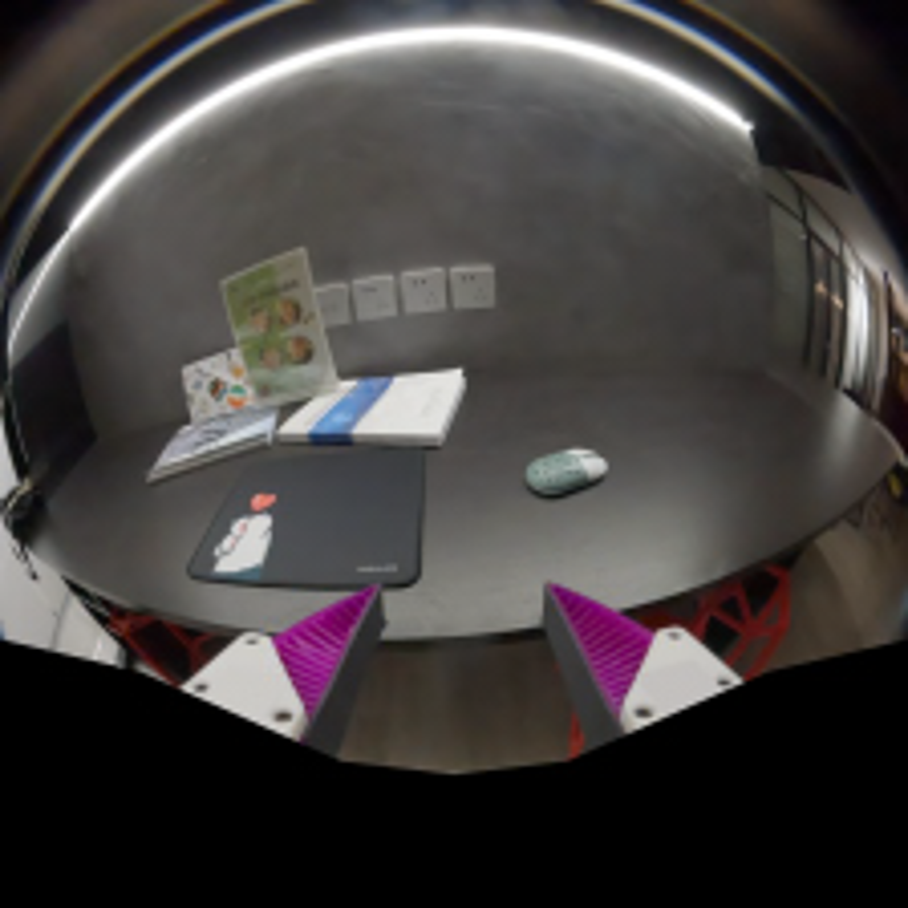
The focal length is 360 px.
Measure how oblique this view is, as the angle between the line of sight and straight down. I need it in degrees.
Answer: 57°.
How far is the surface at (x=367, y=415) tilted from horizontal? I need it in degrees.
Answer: 1°.
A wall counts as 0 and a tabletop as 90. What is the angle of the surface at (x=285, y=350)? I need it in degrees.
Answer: 1°.
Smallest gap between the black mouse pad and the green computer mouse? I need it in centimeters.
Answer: 12.5cm.
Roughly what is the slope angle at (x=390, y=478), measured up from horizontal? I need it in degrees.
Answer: 1°.
